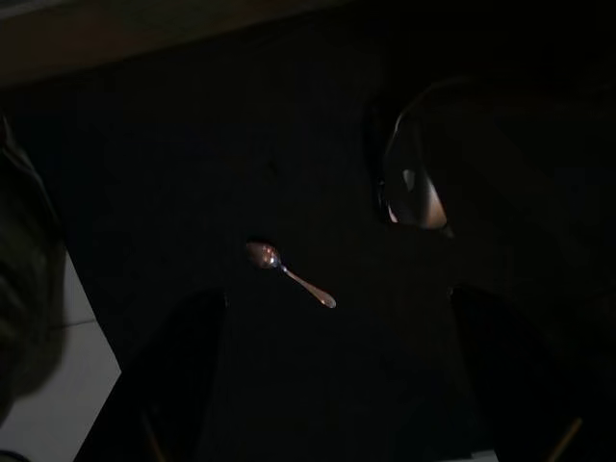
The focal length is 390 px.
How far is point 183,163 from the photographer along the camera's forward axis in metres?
0.452

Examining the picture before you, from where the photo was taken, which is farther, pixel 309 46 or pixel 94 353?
pixel 94 353

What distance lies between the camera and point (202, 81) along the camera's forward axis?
0.426 m

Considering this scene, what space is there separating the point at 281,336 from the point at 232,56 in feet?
1.141

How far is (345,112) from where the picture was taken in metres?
0.444

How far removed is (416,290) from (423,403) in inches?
7.42

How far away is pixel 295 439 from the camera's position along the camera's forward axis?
0.586 meters

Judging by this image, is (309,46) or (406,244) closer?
(309,46)

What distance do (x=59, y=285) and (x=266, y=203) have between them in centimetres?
28.6

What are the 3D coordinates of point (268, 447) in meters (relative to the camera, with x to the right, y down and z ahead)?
(-0.067, 0.324, 0.588)

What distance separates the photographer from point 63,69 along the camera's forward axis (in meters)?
0.342

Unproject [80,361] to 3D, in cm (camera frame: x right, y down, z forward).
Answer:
(-31.4, 17.6, 52.8)

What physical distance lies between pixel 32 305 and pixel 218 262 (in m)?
0.209

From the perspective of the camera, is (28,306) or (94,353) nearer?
(28,306)

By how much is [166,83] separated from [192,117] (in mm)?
44

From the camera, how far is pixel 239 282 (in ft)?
1.638

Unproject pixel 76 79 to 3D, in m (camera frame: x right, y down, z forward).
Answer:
(-0.254, -0.163, 0.421)

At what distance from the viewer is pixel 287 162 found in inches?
17.99

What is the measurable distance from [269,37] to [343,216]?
215mm

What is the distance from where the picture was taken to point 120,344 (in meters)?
0.522

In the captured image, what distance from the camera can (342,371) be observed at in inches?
21.69
